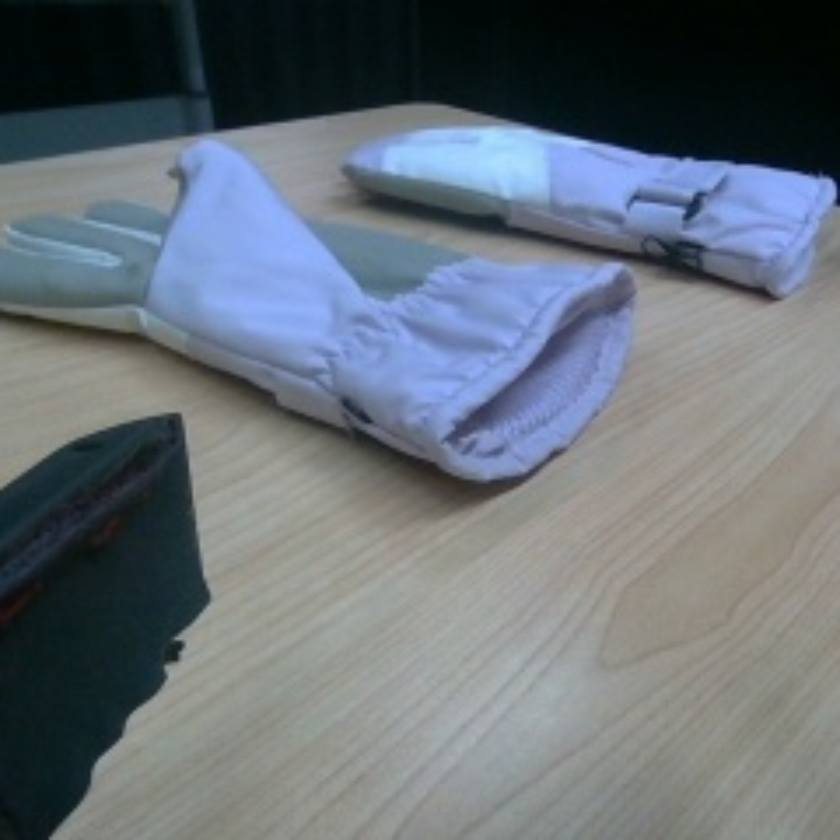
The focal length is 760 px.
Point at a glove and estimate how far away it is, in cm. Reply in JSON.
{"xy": [715, 218], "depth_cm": 33.0}
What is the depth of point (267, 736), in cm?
14.2
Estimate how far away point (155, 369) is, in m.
0.255
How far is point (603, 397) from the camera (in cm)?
24.2
